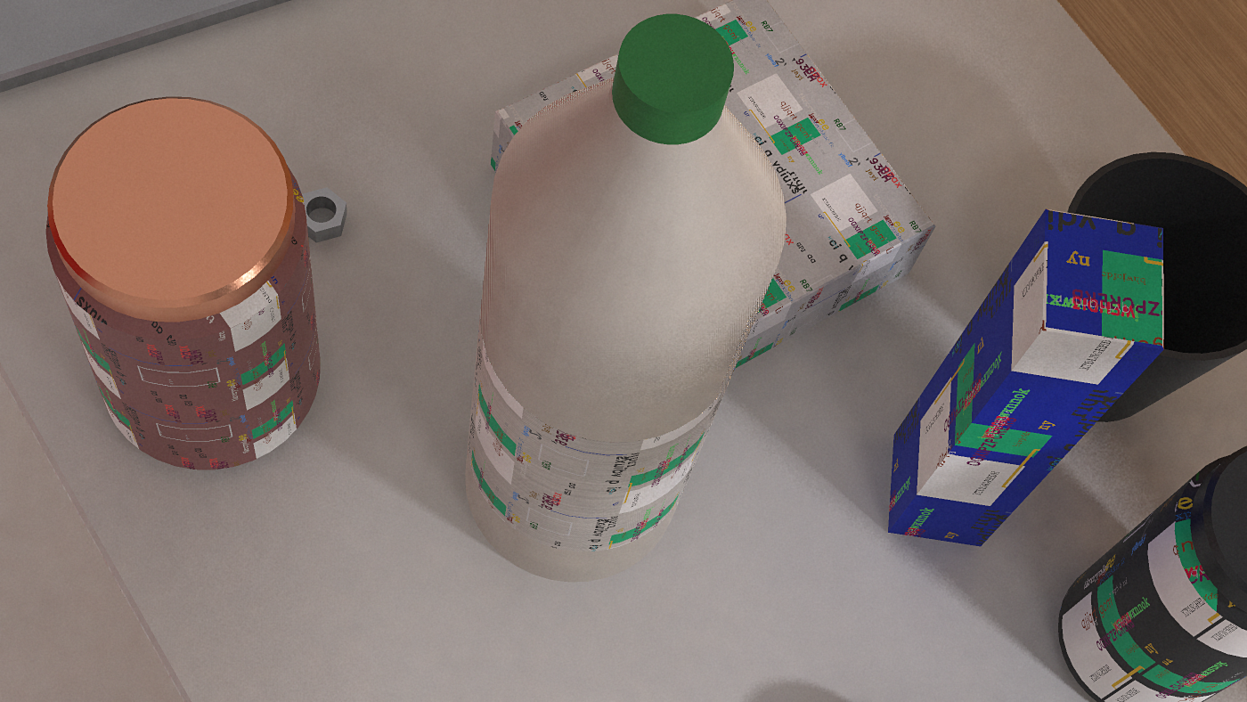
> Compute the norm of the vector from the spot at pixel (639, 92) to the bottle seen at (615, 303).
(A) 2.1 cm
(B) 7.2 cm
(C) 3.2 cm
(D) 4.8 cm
(B)
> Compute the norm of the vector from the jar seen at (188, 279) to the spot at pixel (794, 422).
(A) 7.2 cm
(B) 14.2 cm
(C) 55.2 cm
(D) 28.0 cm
(D)
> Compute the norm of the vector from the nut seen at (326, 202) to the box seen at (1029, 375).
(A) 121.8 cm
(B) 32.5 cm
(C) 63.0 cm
(B)
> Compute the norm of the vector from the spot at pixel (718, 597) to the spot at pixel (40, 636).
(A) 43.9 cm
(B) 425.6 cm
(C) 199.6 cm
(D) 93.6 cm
(D)
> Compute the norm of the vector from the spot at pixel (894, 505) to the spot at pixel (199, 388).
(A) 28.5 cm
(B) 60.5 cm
(A)
